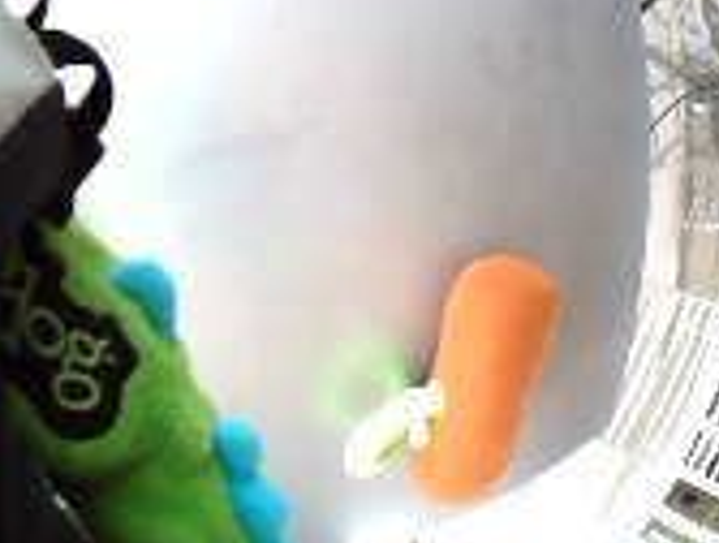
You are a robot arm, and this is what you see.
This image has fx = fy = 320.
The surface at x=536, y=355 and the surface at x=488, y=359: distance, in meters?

0.037 meters

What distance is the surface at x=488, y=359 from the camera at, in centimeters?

19.9 centimeters

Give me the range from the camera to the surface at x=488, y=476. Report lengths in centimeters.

21.7 centimeters

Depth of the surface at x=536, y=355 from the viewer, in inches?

8.0 inches

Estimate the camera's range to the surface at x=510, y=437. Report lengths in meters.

0.215 meters

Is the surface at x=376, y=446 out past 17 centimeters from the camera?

Yes

